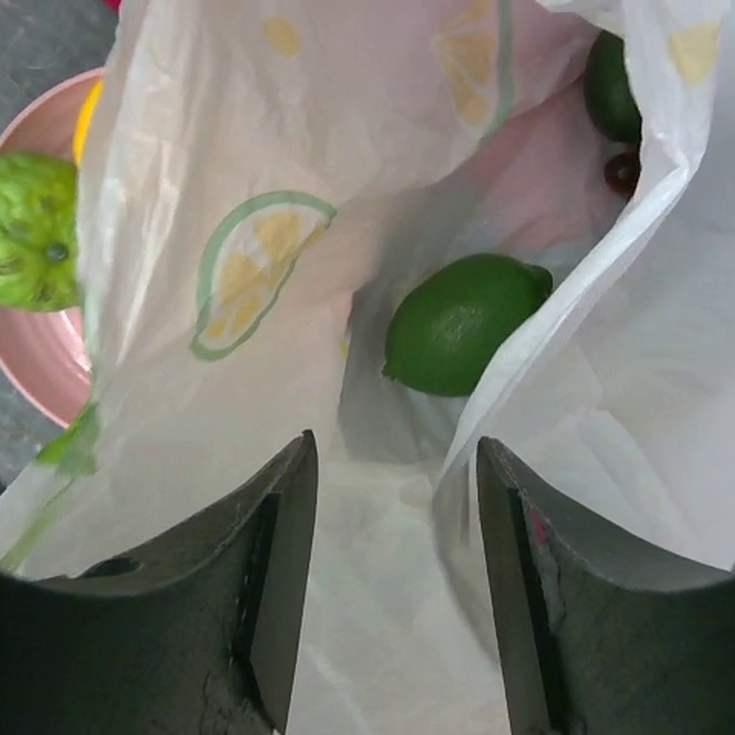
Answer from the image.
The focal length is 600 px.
Which way the dark green avocado moves to reach the smooth green lime, left or right in the image: left.
In image terms, the vertical direction the dark green avocado must move to reach the smooth green lime is down.
